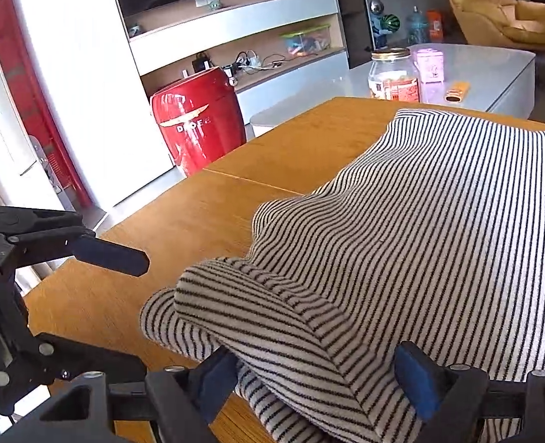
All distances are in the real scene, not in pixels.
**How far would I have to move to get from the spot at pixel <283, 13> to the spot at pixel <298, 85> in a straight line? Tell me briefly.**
Close to 0.56 m.

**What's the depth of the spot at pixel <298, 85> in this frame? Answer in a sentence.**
That's 2.56 m.

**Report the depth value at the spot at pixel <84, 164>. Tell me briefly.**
About 1.76 m from the camera.

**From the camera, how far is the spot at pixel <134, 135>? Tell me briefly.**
Maybe 1.86 m.

